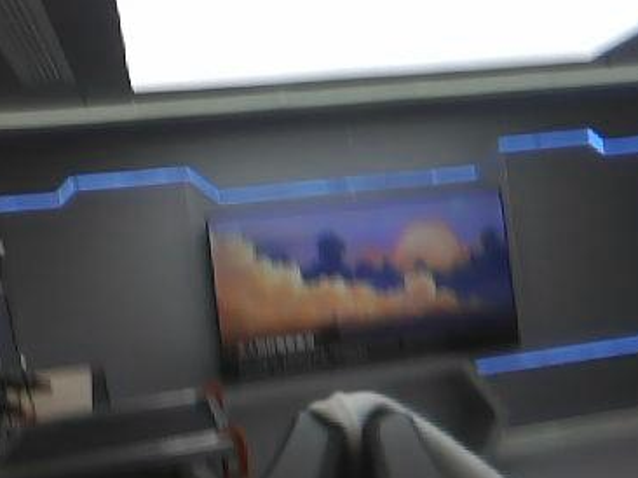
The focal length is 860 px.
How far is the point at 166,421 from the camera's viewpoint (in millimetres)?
2557

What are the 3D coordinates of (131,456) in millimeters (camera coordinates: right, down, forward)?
(-469, 546, 2187)

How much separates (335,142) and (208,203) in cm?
85.4

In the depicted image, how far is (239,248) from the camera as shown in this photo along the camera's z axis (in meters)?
4.870

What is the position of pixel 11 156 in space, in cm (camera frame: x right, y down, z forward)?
(-175.1, -47.3, 501.5)

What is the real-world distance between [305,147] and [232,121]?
461mm

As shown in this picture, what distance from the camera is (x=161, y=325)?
15.894 ft

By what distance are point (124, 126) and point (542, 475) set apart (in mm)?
3064

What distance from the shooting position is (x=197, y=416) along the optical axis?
8.494 feet

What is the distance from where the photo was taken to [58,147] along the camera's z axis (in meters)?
5.045

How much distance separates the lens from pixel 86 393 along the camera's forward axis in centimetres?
457.3

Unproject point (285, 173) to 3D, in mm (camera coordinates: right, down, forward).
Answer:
(-202, -390, 5140)

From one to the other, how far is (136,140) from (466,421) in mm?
2499

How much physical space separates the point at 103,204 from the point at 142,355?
880 mm

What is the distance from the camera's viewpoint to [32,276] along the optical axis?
4826mm

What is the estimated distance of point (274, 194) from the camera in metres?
5.095

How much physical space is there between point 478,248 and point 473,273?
152 mm

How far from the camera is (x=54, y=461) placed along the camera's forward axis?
7.291 feet
